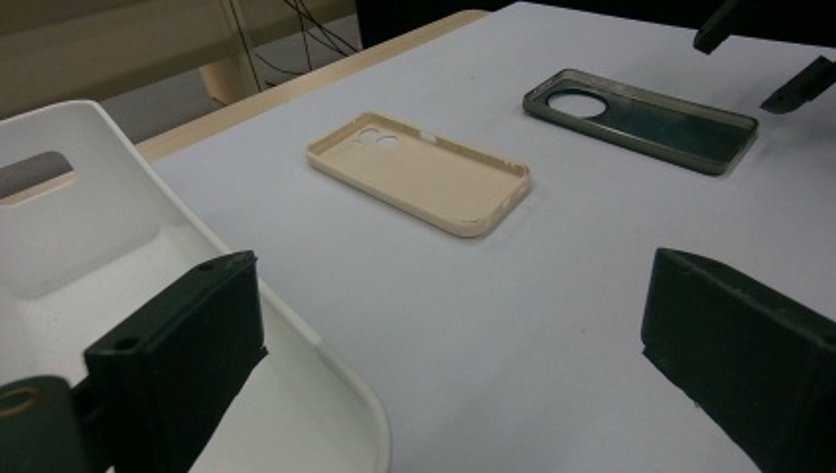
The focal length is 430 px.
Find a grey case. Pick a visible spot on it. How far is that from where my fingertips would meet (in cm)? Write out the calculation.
Where the fingertips would meet: at (453, 265), depth ≈ 11.4 cm
Grey case: at (639, 119), depth ≈ 35.6 cm
Forward = object depth − fingertip depth = 35.6 − 11.4 = 24.2 cm
Right of the fingertips ≈ 17.6 cm
Down from the fingertips ≈ -10.6 cm
Distance = √(forward² + right² + down²) = √(24.2² + 17.6² + (-10.6)²) = 31.7 cm
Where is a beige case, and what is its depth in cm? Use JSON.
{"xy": [424, 172], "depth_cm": 32.5}
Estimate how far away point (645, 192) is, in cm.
29.4
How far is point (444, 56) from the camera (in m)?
0.497
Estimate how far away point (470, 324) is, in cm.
22.3
